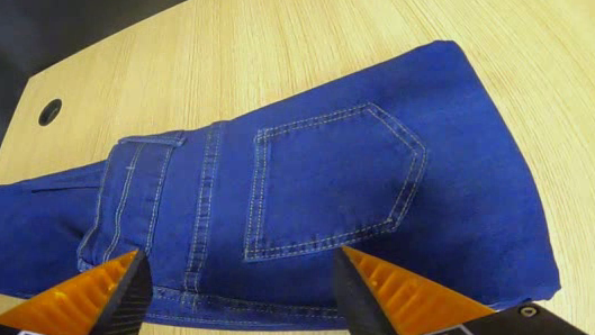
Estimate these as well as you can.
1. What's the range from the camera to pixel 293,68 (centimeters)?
35.0 centimeters
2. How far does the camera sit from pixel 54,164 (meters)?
0.402 meters
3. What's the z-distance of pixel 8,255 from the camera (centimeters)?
32.7 centimeters
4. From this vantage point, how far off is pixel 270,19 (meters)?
0.386 meters
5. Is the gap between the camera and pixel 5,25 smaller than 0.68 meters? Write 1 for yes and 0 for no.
1
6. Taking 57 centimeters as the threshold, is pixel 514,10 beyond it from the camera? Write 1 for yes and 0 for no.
0
